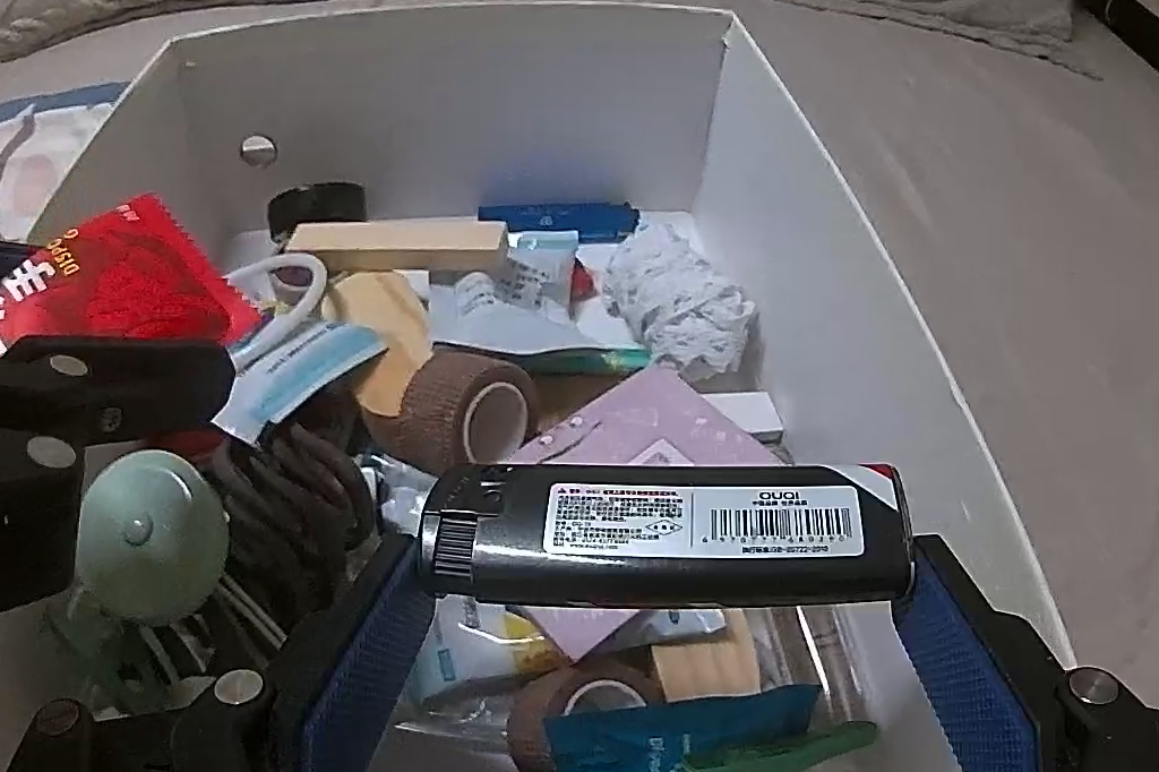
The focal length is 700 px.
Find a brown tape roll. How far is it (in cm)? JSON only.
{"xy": [463, 413], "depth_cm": 20.7}
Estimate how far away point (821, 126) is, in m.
0.47
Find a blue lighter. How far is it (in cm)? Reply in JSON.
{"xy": [556, 221], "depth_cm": 33.4}
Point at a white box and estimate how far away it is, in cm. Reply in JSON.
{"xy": [480, 91], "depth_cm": 29.1}
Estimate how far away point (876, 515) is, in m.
0.11
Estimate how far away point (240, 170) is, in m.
0.29
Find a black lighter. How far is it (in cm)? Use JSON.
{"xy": [672, 534], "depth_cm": 10.5}
